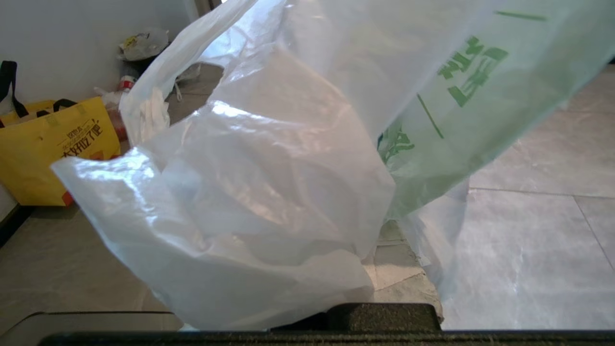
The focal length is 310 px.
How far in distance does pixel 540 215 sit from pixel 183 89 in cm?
138.5

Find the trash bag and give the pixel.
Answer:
(269,182)

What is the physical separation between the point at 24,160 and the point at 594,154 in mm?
1686

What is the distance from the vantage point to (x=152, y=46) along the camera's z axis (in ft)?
4.048

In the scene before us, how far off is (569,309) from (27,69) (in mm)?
1560

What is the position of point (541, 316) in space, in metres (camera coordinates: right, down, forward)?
(0.523, 0.323, 0.687)

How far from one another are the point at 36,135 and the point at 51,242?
0.985 feet

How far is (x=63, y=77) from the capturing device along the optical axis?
40.47 inches

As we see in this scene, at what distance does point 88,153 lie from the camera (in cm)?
91.8

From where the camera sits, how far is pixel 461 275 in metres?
0.759

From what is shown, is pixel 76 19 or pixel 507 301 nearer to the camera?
pixel 507 301

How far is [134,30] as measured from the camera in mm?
1345

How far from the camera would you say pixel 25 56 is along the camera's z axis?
90.4 cm

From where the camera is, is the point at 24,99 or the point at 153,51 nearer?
the point at 24,99

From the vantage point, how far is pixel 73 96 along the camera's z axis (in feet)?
3.522

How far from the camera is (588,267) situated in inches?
30.06

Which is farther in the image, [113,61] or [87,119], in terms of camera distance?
[113,61]

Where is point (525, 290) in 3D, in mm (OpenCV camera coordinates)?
(518, 279, 732)
